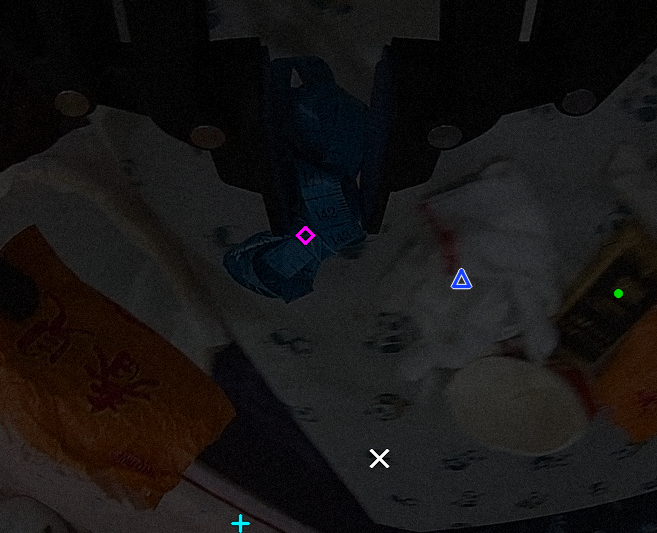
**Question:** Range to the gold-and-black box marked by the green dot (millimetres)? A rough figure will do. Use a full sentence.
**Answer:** The camera is separated from the gold-and-black box marked by the green dot by 228 mm.

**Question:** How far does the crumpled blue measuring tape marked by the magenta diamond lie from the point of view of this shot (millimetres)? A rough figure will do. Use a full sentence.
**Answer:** From the viewpoint of this photo, the crumpled blue measuring tape marked by the magenta diamond is 123 mm away.

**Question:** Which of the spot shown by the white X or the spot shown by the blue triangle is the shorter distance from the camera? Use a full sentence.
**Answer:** Looking at the spot shown by the white X and the spot shown by the blue triangle, the camera sits closer to the spot shown by the blue triangle.

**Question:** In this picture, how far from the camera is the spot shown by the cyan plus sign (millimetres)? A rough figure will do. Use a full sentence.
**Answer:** From the lens, the spot shown by the cyan plus sign is about 420 mm away.

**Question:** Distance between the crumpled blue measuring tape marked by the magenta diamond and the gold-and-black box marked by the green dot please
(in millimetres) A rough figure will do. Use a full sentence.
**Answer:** A string stretched from the crumpled blue measuring tape marked by the magenta diamond to the gold-and-black box marked by the green dot would measure 209 mm.

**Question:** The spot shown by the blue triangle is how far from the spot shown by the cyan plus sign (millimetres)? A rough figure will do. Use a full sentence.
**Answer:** The actual distance between the spot shown by the cyan plus sign and the spot shown by the blue triangle is close to 376 mm.

